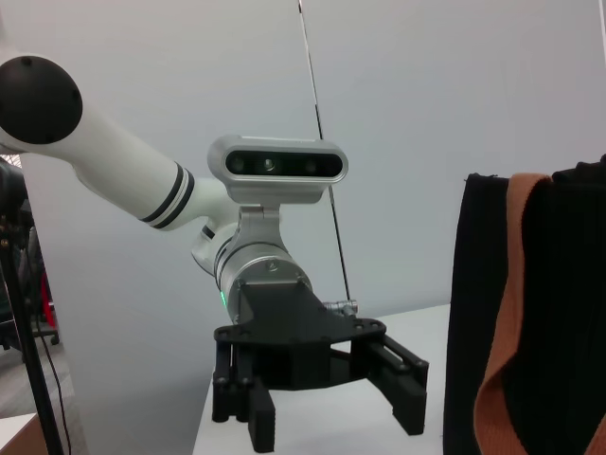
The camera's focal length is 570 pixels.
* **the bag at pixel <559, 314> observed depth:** 28 cm
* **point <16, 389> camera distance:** 287 cm
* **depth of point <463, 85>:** 77 cm
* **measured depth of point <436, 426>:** 48 cm
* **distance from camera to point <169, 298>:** 78 cm
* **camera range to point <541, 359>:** 29 cm
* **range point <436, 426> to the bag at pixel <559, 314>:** 23 cm
